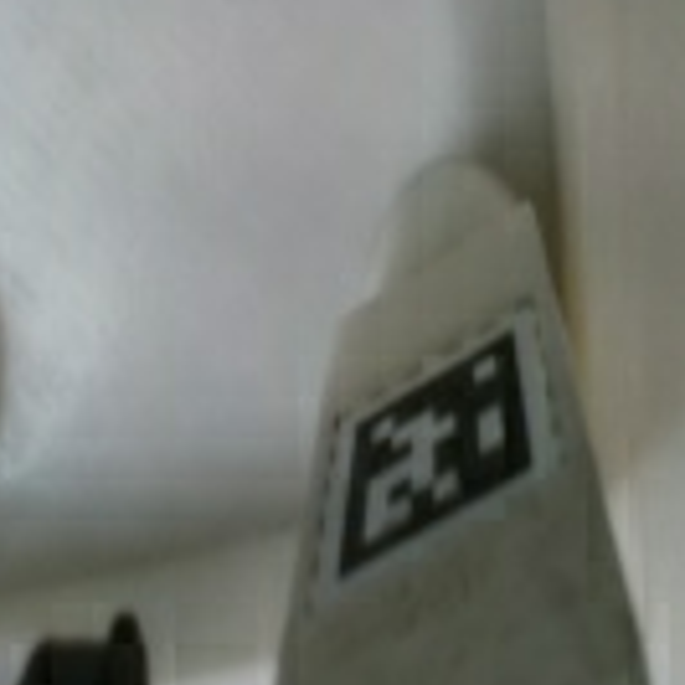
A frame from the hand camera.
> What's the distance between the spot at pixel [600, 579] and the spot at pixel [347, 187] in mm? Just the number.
84
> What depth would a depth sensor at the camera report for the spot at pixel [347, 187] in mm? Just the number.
145
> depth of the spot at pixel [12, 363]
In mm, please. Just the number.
157
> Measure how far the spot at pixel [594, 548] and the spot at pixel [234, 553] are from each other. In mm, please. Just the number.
98
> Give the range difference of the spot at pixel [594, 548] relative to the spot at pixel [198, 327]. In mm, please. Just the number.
-82
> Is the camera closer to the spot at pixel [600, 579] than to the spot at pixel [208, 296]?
Yes.
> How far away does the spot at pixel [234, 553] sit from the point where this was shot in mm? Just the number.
158
